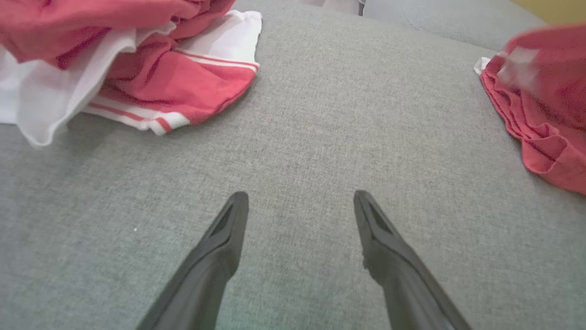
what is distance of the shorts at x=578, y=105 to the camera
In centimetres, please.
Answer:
17.1 centimetres.
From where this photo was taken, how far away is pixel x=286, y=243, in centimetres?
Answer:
11.8 centimetres.
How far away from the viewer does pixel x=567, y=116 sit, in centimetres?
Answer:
17.9 centimetres.
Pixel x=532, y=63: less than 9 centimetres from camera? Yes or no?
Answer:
No.
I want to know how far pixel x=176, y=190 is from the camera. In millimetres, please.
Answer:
129 millimetres.
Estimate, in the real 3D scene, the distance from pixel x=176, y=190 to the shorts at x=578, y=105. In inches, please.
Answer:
10.3 inches.
